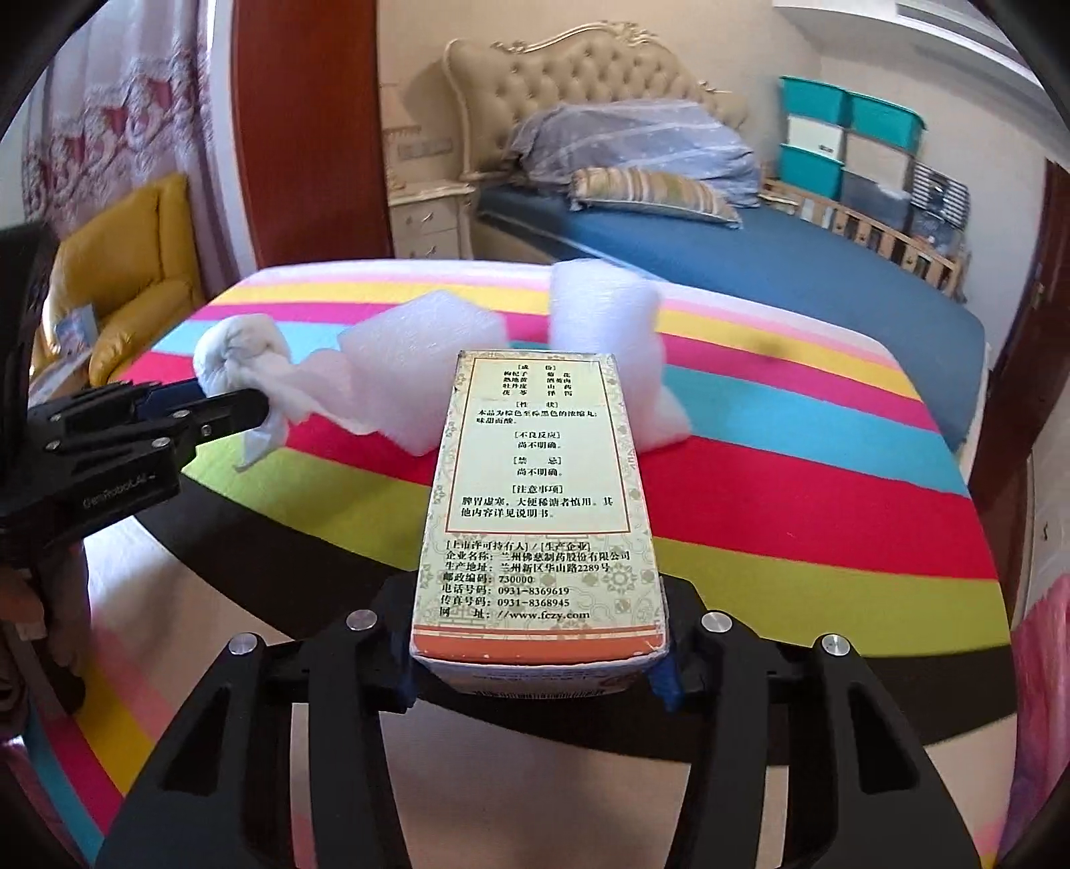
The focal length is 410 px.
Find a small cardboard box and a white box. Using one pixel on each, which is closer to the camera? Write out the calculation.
Small cardboard box: at (540, 595), depth ≈ 7.6 cm
White box: at (819, 143), depth ≈ 191.8 cm
Depths: 7.6 < 191.8
Closer: small cardboard box
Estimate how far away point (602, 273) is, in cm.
15.1
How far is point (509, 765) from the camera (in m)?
0.097
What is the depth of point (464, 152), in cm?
154.2
